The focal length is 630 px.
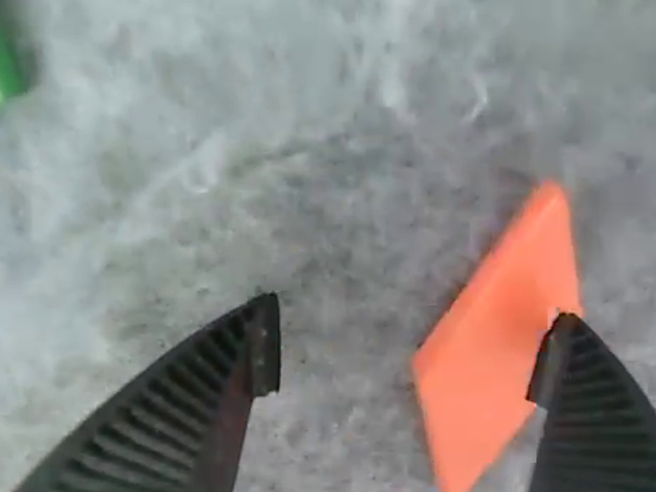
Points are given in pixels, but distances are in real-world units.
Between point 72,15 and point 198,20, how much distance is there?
0.073 feet

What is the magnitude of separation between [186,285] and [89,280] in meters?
0.02

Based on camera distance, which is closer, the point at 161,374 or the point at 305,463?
the point at 161,374

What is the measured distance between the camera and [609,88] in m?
0.12

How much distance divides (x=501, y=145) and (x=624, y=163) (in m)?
0.03

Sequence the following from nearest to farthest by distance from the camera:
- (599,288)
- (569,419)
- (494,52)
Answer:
(569,419)
(494,52)
(599,288)

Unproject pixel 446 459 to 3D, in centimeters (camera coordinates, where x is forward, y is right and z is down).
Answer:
(14.6, 2.7, 4.8)

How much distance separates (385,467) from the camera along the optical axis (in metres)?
0.15

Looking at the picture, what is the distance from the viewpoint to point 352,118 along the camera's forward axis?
4.81 inches

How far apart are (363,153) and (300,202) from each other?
0.63 inches

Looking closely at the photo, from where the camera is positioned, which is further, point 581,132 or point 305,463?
point 305,463

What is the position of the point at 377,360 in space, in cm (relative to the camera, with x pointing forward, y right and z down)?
(14.2, 1.1, 2.5)

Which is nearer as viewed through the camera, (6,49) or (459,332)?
(6,49)

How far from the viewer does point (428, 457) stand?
0.15 m

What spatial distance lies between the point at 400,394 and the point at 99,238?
75 mm

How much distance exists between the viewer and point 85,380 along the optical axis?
5.44 inches

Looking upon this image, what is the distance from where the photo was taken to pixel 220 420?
0.313 feet

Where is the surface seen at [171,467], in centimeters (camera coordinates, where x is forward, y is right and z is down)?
(8.5, -2.1, 2.9)

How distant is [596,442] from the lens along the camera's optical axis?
9.2cm

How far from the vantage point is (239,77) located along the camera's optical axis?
11.7cm

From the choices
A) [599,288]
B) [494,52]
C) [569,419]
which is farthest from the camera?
[599,288]

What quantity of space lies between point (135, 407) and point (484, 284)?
73mm

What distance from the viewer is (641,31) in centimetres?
12.1
